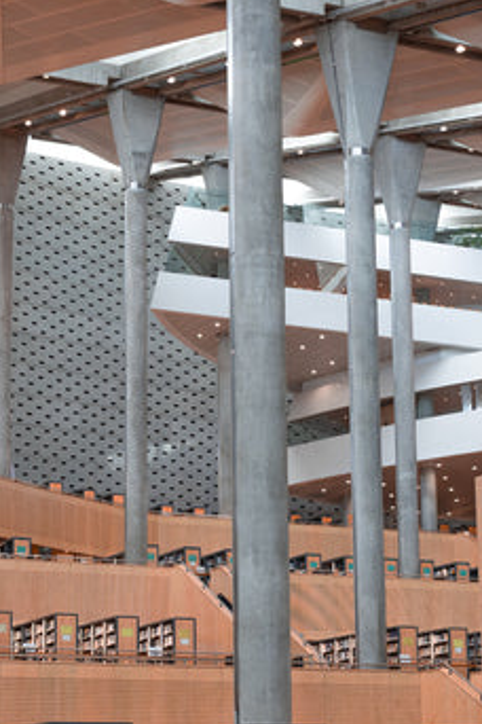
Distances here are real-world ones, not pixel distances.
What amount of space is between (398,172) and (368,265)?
202 inches

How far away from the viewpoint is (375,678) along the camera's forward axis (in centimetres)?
1857

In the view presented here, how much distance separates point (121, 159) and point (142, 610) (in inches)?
283

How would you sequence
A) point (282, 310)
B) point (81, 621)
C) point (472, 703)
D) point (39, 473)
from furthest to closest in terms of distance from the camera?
point (39, 473) → point (81, 621) → point (472, 703) → point (282, 310)

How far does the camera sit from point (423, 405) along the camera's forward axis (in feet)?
115

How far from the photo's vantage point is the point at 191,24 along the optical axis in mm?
19947

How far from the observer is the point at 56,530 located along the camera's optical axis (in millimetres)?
26176

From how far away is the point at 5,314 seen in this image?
1062 inches

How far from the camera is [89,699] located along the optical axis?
1660 cm

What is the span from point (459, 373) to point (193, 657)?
1684 cm

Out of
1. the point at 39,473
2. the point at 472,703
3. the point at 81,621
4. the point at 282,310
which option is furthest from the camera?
the point at 39,473

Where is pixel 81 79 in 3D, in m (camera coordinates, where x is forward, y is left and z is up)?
(24.50, 2.39, 4.20)

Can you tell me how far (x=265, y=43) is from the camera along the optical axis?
1329 cm

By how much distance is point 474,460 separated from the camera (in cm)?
3347

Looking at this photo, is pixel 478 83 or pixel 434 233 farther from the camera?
pixel 434 233

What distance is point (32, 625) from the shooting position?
19.8m

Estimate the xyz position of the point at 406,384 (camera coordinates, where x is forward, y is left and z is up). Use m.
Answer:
(26.76, -2.75, -0.38)

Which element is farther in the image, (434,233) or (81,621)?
(434,233)

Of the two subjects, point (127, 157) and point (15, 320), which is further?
point (15, 320)

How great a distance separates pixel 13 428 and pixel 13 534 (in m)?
4.20

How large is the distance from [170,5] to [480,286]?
16.1m

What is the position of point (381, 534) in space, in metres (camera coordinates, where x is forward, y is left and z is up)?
(20.41, -1.79, -2.19)

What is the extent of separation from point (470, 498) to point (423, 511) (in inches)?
154
